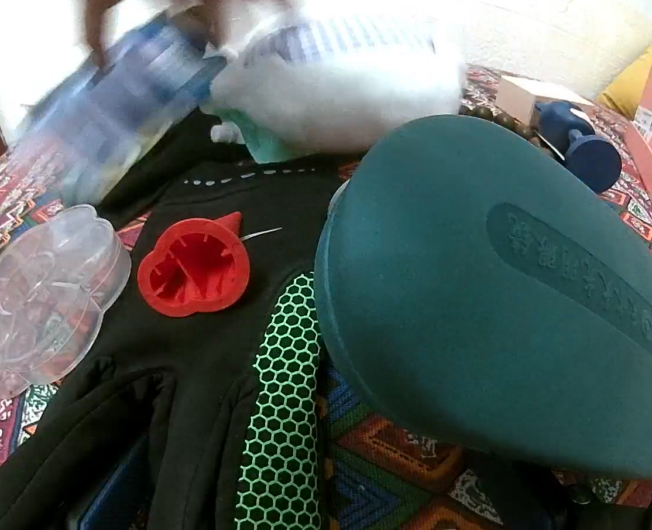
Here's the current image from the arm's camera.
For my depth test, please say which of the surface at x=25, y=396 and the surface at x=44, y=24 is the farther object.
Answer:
the surface at x=44, y=24
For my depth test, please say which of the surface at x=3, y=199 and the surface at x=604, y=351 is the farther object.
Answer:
the surface at x=3, y=199
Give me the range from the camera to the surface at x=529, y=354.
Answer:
6.4 cm
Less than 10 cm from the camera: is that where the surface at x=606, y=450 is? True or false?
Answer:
true
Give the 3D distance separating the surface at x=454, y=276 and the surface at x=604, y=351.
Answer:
3.3 cm
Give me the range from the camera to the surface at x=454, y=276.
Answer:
6.4 cm
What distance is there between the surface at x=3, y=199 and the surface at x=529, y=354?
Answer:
30.3 cm
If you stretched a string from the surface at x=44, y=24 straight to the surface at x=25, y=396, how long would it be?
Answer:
55.6 cm
